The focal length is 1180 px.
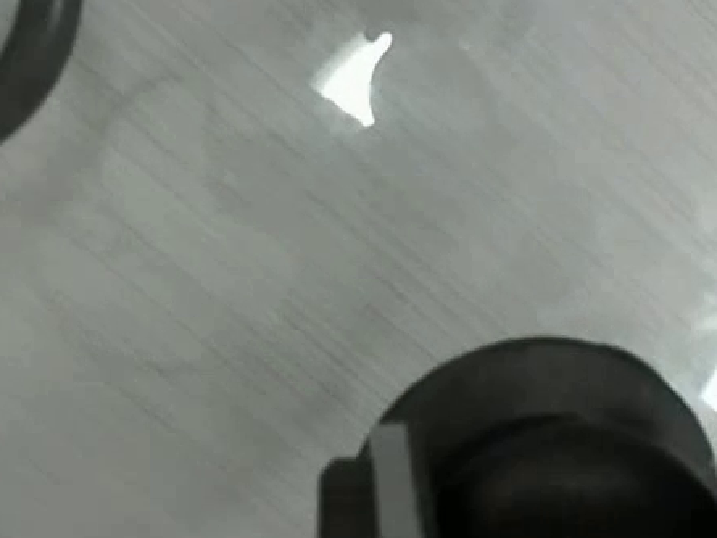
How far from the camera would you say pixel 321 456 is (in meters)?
0.38

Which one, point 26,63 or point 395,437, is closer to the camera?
point 395,437

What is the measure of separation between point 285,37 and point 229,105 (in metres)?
0.03

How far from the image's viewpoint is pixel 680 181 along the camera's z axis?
1.208 feet

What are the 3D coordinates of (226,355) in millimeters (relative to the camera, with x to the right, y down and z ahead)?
(-42, 27, 372)

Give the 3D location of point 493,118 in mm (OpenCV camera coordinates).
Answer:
(41, -45, 361)

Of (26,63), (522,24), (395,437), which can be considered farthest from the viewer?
(522,24)

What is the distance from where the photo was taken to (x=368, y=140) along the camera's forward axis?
14.17 inches

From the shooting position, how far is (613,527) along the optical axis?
0.16m

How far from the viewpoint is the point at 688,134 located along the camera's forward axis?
0.37 meters

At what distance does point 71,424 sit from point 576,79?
19.0 centimetres

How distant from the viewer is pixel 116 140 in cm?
35.6

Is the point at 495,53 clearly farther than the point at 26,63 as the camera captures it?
Yes

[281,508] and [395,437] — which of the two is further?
[281,508]

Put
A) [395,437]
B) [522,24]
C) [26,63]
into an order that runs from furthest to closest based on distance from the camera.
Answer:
[522,24], [26,63], [395,437]

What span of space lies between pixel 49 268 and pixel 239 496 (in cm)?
9.5

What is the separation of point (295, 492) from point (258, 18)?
15.0 centimetres

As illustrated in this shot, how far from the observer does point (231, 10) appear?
1.149ft

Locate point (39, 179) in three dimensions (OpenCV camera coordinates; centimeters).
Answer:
(-9.5, -2.6, 35.7)

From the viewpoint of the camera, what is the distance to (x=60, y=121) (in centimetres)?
35.4

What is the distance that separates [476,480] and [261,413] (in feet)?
0.73

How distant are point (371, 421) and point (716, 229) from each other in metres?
0.12

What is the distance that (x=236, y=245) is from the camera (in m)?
0.36
